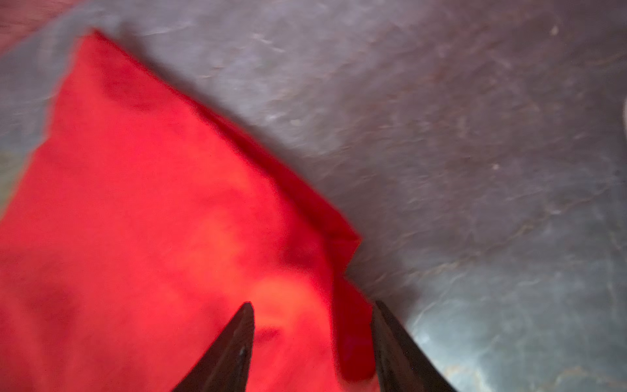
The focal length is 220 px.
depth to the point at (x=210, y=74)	160 mm.
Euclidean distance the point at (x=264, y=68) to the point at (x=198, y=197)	92 mm.
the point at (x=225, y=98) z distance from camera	157 mm.
